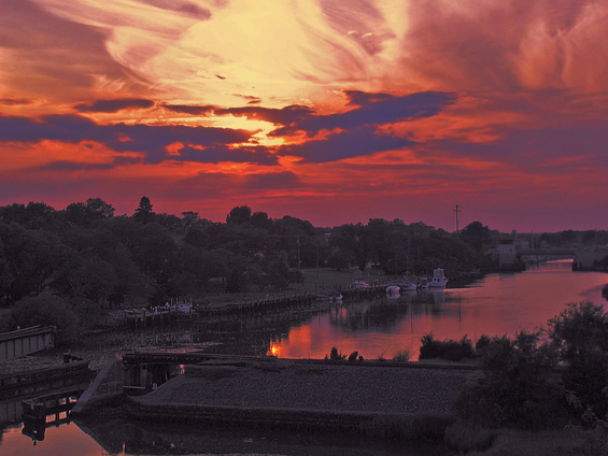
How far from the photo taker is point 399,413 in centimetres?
3563

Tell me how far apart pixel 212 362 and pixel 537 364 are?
66.6 ft

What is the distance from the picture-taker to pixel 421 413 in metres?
35.2

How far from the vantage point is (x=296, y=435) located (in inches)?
1417

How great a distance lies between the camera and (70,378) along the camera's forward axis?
165 ft

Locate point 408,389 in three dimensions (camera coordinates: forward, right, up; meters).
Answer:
(38.09, 5.36, -8.39)

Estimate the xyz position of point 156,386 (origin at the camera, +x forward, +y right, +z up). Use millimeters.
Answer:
(45508, -9508, -10125)

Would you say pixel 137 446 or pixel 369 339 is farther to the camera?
pixel 369 339

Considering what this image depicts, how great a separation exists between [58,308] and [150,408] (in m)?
29.6

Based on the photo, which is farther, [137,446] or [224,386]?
[224,386]

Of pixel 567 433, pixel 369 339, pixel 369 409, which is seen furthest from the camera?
pixel 369 339

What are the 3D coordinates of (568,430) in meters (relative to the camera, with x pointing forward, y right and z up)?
(31.07, 10.95, -8.39)

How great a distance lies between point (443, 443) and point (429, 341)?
16941mm

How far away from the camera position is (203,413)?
1519 inches

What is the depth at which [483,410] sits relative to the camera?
34.3 metres

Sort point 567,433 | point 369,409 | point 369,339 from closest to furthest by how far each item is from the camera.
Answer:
point 567,433 < point 369,409 < point 369,339

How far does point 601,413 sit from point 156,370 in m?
27.4

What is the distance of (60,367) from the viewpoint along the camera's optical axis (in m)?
50.0

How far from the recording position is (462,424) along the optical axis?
3386 cm

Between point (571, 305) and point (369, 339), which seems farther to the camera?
point (369, 339)

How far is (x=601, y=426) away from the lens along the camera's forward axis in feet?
58.1

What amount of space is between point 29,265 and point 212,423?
47.7m

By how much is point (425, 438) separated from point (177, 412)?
13.4 meters
